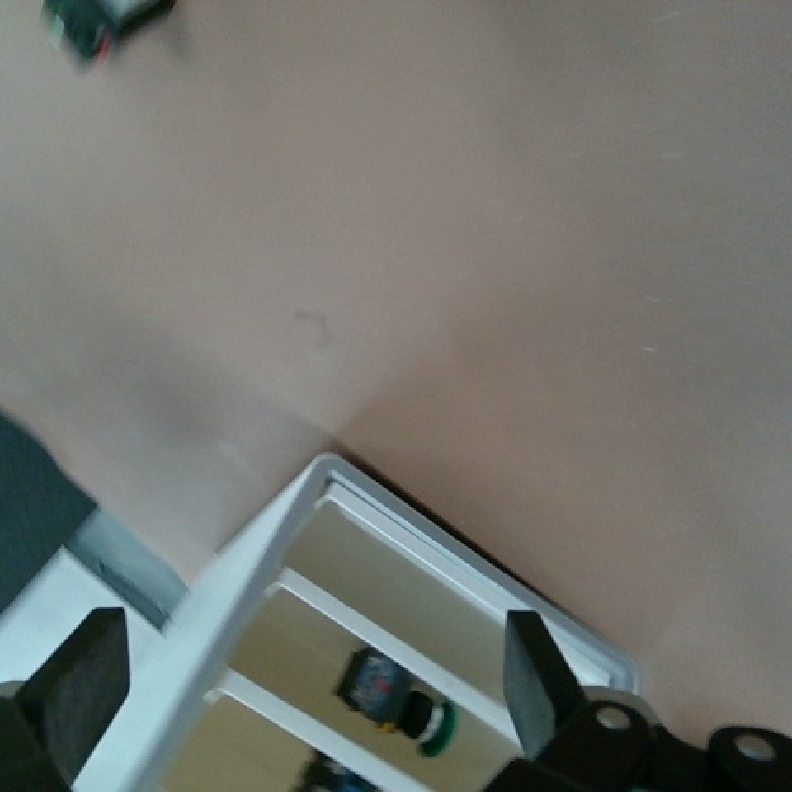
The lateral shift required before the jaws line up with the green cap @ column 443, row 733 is 0.07 metres to the right.
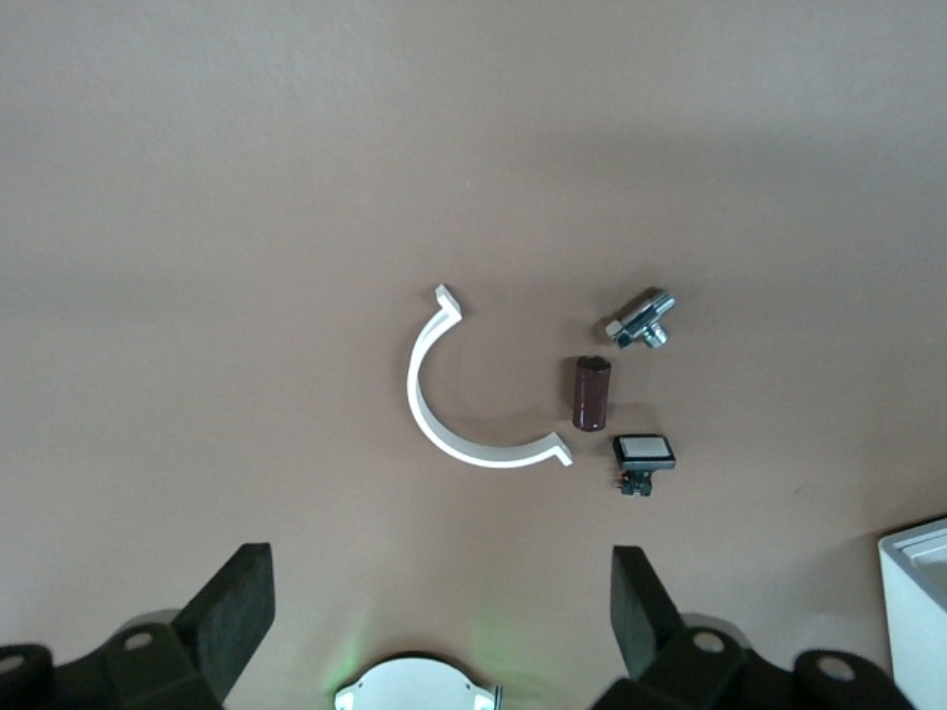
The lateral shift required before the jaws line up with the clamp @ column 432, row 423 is 0.03 metres to the left.
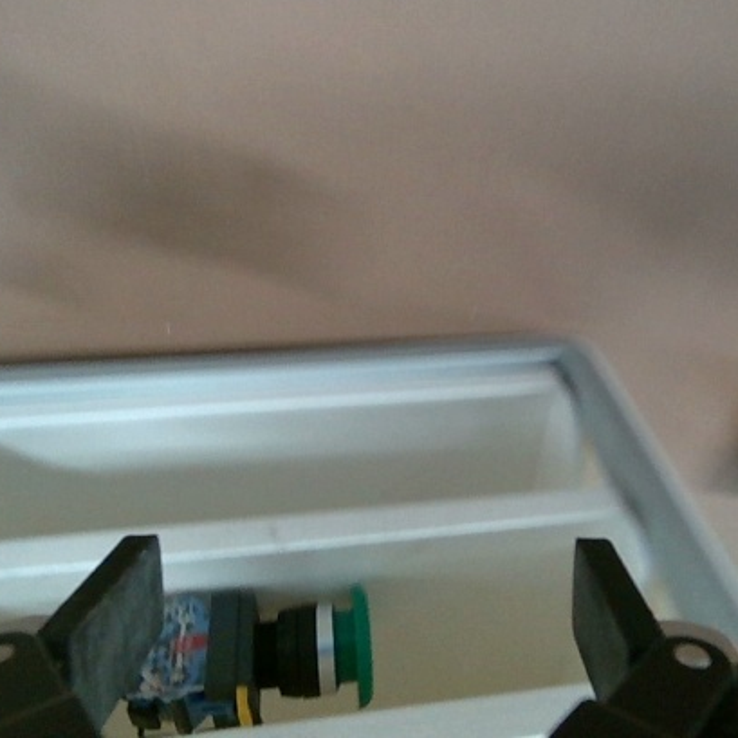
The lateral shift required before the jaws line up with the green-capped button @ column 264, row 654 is 0.04 metres to the left.
